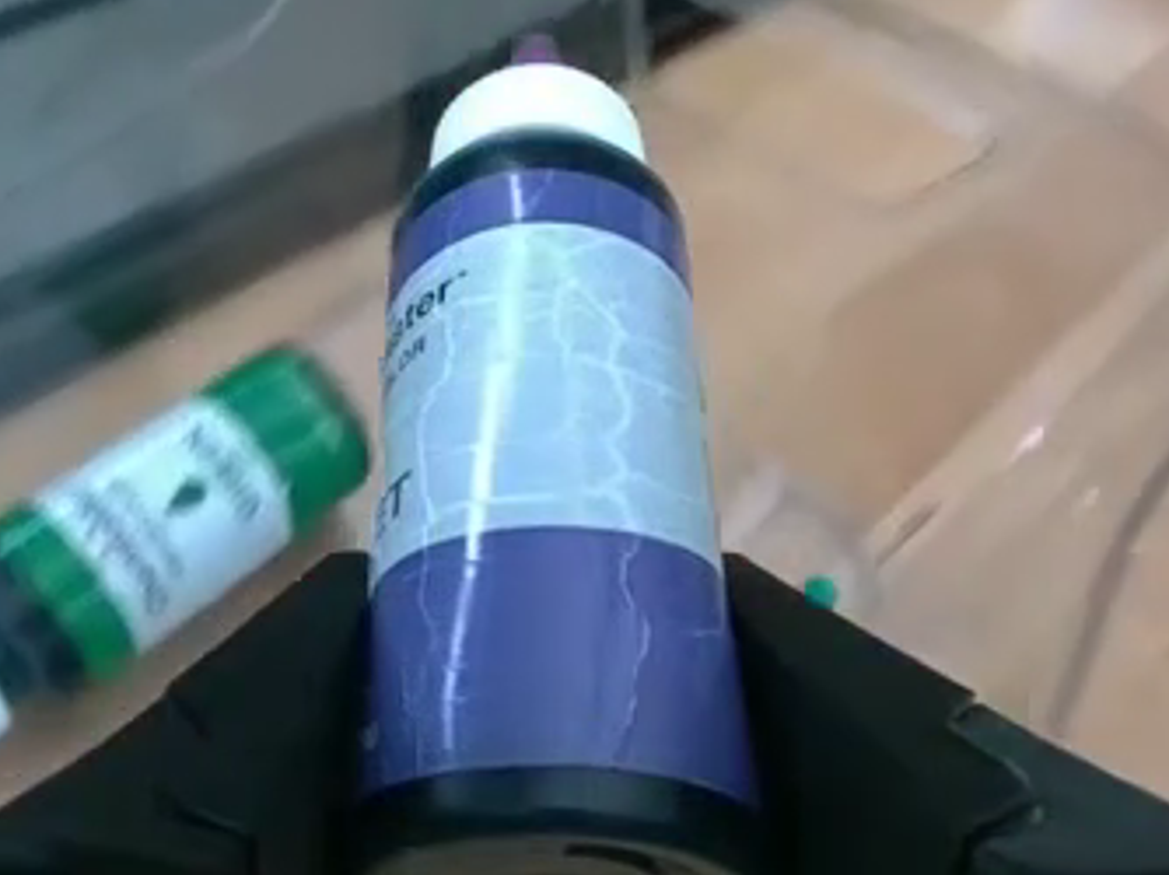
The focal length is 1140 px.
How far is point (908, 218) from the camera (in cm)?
33.8
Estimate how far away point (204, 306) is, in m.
0.282
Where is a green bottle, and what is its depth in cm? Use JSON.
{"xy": [106, 554], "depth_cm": 20.9}
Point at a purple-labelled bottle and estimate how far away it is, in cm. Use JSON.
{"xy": [544, 526], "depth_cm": 8.8}
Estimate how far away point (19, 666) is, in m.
0.202
